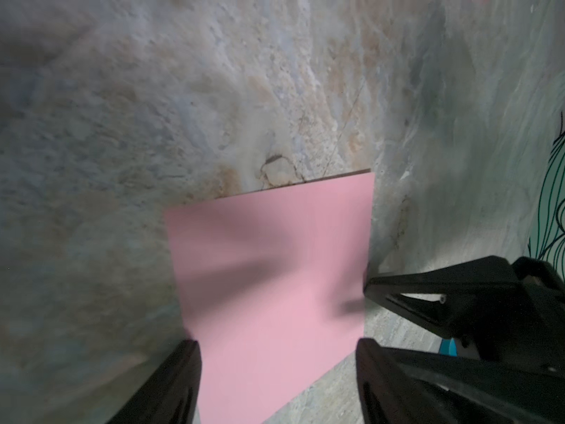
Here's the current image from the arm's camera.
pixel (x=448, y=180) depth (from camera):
8.6 inches.
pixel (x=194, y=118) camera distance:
3.3 inches.
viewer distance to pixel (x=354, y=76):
5.0 inches.
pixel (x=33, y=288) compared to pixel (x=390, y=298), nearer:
Pixel (x=33, y=288).
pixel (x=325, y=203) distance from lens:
5.1 inches.
